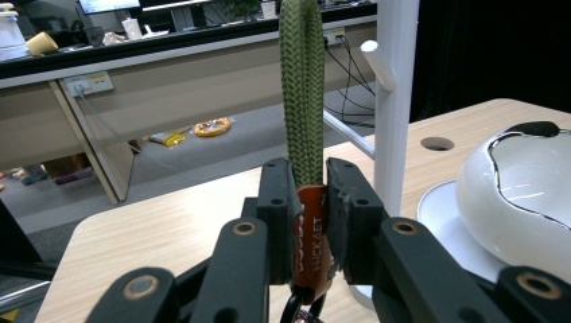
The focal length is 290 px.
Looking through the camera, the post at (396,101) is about 0.5 feet away.
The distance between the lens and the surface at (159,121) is 4.8 feet.
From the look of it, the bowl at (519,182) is 0.9 feet from the camera.
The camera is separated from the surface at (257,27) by 4.0 feet.
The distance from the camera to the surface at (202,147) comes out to 6.6 feet.
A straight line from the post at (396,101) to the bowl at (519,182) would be 0.7 feet long.
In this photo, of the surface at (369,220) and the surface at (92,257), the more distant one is the surface at (92,257).
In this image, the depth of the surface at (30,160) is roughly 4.3 feet.
